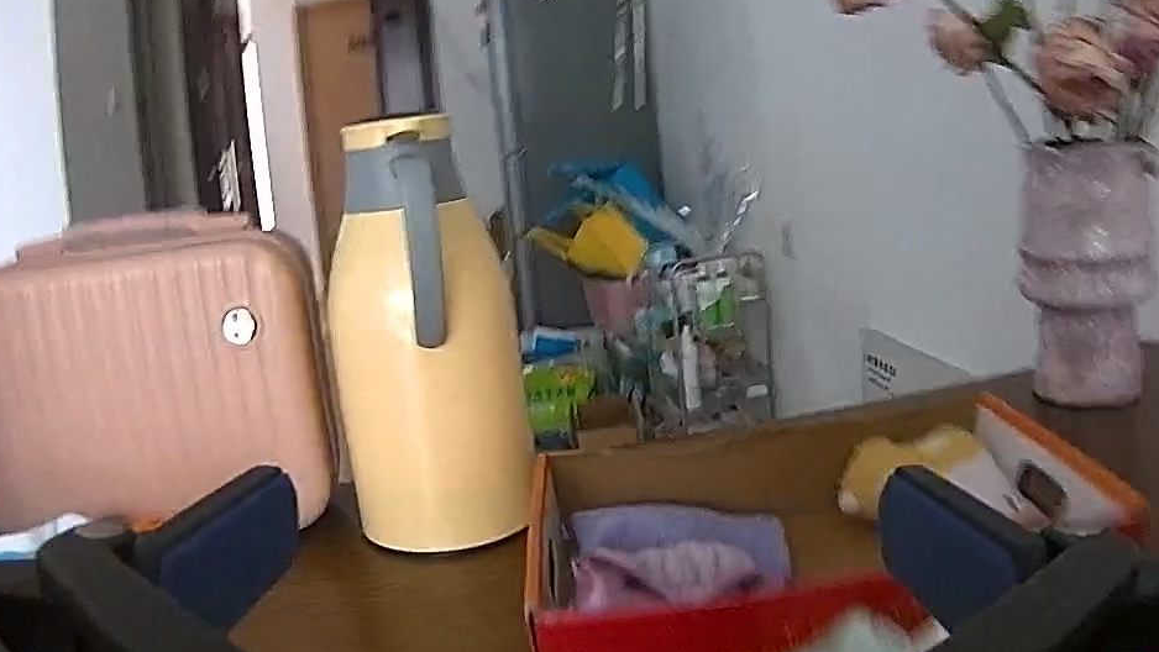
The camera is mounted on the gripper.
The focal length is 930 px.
Is a left pan the correct fix for the pink case at pixel (x=140, y=359) being off-centre? Format: JSON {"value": "yes"}
Pulling the pink case at pixel (x=140, y=359) toward the side edge of the photo it's closest to: left or right? Format: JSON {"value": "left"}
